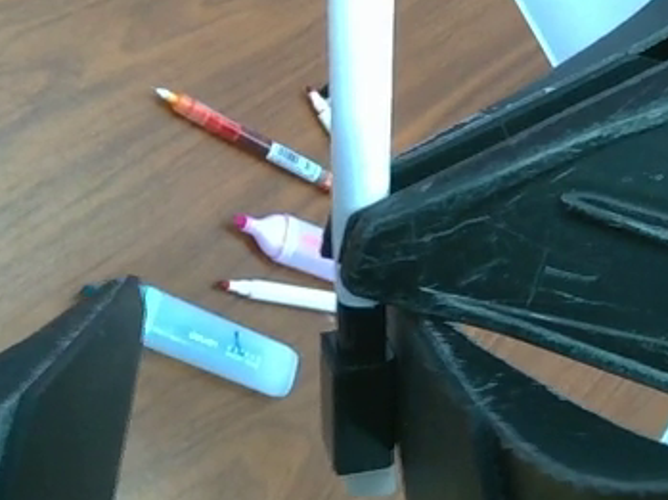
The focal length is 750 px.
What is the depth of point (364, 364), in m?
0.13
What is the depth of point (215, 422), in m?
0.32
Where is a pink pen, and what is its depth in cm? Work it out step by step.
Pixel: (284, 236)
Endpoints: (278, 263), (295, 218)
Size in pixels = sqrt((295 - 278)^2 + (263 - 218)^2) = 48 px
Actual size ≈ 2.3 cm
Depth = focal length * actual size / size in pixels = 750 * 2.3 / 48 = 35.9 cm
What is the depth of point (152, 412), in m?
0.31
